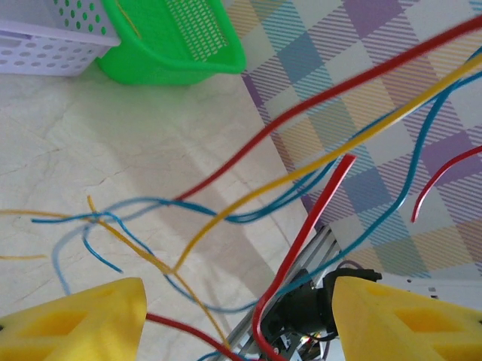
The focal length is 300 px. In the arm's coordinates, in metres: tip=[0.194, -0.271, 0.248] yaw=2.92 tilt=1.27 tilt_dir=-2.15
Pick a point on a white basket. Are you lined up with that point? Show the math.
White basket: pixel (49, 37)
Where the gripper would land, going straight down: (4, 358)
Error right in the image ≈ -0.087 m (measured in the arm's xy plane; from this camera angle, the point appears right of the landing spot)
Error up in the image ≈ 0.220 m
Image right, in the arm's axes = (cos(yaw), sin(yaw)) = (cos(2.92), sin(2.92)) = (-0.976, 0.220)
Image up, in the arm's axes = (-sin(yaw), cos(yaw)) = (-0.220, -0.976)
Move = error right × image right + error up × image up = -0.087 × (-0.976, 0.220) + 0.220 × (-0.220, -0.976) = (0.037, -0.234) m
New position = tip + move = (0.194, -0.271) + (0.037, -0.234) = (0.231, -0.505) m
Length of the move = √(0.037² + (-0.234)²) = 0.237 m
Lined up (within 0.02 m)? 0.237 ≥ 0.02, so no
